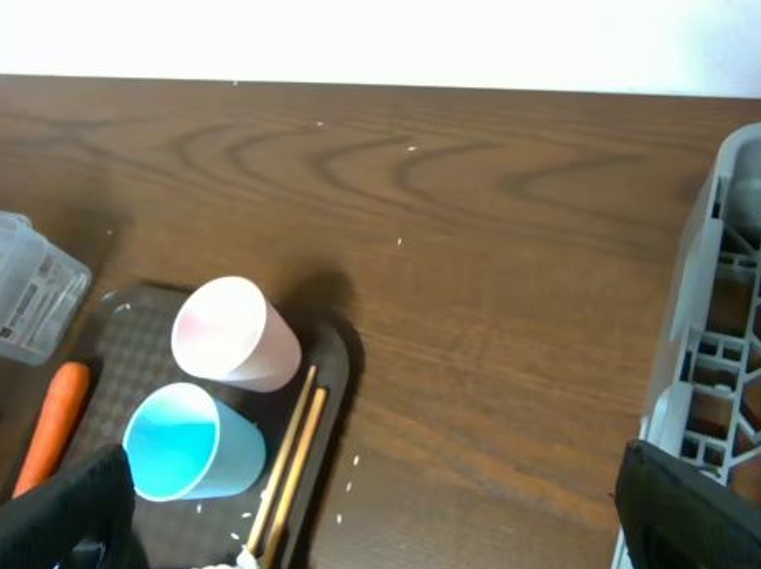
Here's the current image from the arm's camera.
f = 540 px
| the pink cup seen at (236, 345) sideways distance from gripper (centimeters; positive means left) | 11.0 |
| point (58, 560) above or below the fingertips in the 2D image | below |
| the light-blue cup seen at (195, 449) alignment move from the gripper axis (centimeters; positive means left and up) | (14.1, -20.6) |
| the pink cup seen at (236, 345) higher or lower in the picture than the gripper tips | higher |
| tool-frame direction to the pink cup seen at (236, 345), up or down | down |
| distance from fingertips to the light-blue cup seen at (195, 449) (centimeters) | 35.1 |
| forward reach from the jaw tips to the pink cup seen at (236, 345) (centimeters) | 27.9 |
